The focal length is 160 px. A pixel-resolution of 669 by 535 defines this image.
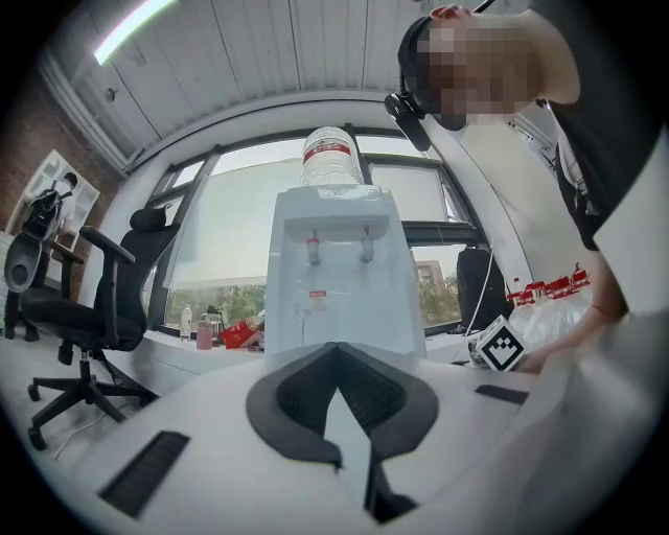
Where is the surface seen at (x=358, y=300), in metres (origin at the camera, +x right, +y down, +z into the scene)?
(0.047, 0.066, 0.309)

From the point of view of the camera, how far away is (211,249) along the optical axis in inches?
41.25

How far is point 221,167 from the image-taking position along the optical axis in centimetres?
142.6

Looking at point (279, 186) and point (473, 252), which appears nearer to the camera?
point (473, 252)

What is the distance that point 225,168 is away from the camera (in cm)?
140.8

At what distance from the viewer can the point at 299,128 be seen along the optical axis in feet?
4.78

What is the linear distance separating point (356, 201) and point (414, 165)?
1.44 meters

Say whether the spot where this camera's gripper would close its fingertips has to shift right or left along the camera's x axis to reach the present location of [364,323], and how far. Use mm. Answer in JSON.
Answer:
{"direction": "right", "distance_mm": 49}

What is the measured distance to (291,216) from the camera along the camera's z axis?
13.31 inches

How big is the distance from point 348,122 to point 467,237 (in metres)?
1.74

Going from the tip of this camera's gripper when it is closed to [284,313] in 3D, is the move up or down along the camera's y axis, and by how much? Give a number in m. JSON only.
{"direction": "down", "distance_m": 0.034}

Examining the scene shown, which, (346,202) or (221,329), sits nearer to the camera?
(346,202)

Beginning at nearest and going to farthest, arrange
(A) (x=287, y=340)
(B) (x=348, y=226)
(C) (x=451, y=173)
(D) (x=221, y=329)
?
(A) (x=287, y=340) < (B) (x=348, y=226) < (D) (x=221, y=329) < (C) (x=451, y=173)

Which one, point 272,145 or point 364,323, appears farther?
point 272,145

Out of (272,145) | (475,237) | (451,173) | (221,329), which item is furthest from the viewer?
(272,145)

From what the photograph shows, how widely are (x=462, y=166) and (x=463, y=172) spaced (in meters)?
0.06

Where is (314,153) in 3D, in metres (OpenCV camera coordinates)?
(-0.074, -0.419, 0.499)

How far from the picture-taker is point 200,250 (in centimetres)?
104.8

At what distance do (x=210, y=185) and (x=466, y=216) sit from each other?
2448 mm

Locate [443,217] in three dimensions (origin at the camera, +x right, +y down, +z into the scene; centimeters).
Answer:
(96.4, -43.9, 119.4)

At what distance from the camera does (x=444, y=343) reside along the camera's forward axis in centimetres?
54.1

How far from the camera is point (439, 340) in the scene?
24.50 inches

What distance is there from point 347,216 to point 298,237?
0.395 feet

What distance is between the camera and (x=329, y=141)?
50.0cm

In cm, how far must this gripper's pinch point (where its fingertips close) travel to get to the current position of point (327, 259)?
24.4

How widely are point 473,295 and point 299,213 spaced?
1.00m

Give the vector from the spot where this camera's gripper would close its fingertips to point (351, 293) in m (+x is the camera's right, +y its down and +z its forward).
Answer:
(0.027, -0.001, 0.206)
